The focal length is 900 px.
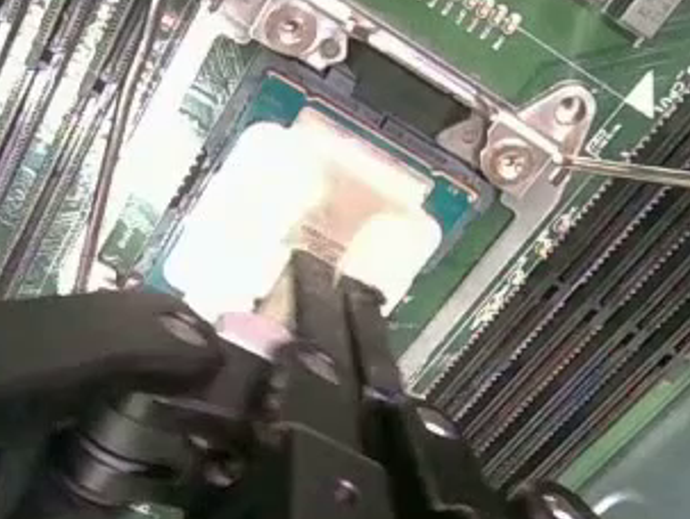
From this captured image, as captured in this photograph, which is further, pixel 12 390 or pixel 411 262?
pixel 411 262

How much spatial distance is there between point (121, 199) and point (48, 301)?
0.08 metres

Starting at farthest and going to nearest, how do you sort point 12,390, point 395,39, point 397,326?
1. point 397,326
2. point 395,39
3. point 12,390

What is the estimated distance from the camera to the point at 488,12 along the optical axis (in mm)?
164

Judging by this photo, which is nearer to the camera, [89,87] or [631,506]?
[89,87]

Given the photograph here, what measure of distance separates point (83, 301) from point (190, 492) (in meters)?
0.03

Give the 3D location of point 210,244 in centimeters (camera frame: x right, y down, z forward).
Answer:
(-2.6, -0.3, 17.4)

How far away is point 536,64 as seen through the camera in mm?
169

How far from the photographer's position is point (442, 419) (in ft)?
0.43

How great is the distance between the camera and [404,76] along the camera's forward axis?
6.62 inches

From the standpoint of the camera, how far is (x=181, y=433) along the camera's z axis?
10.4 cm

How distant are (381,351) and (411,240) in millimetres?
36

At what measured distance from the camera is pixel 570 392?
0.20 metres

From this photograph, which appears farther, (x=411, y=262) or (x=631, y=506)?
(x=631, y=506)

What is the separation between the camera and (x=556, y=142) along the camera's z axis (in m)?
0.17

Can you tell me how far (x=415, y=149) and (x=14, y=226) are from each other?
3.16 inches

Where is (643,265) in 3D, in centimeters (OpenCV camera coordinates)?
(5.9, 0.2, 18.5)

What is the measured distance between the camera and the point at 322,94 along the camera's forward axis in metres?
0.17

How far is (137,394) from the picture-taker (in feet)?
0.33

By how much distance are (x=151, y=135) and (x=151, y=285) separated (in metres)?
0.03

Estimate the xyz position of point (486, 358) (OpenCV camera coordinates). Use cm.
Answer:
(3.0, 2.1, 19.5)

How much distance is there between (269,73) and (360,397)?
0.07m

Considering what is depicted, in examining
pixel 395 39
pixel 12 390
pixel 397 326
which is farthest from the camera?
pixel 397 326
